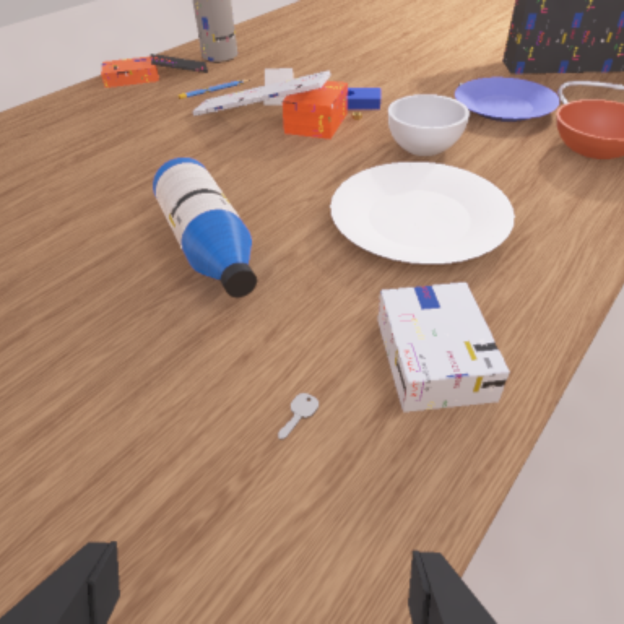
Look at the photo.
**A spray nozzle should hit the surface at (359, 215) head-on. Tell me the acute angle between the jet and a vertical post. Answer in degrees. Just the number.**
20

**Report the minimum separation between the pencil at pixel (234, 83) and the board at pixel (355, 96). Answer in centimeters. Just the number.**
16.0

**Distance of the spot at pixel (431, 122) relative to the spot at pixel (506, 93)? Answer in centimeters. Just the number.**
17.9

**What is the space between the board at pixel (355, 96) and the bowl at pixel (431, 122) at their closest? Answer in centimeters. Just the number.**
8.4

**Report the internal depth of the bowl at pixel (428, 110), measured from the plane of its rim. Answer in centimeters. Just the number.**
4.2

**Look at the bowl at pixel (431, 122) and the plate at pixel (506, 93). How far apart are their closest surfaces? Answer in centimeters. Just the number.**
5.5

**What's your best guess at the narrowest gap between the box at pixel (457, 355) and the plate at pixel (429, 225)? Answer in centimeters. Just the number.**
5.1

